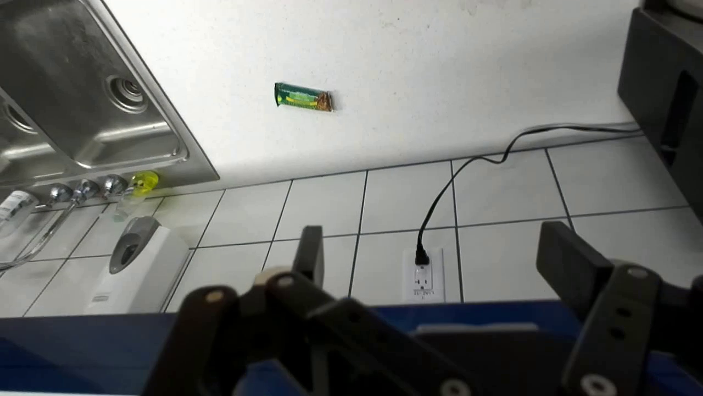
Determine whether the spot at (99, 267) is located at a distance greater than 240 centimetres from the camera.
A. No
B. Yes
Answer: A
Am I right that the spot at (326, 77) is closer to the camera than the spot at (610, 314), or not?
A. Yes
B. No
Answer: B
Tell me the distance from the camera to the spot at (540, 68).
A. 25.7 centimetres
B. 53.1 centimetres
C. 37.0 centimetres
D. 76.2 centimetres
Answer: D
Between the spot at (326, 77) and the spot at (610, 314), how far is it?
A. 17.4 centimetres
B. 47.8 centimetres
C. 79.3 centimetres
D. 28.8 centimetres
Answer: C
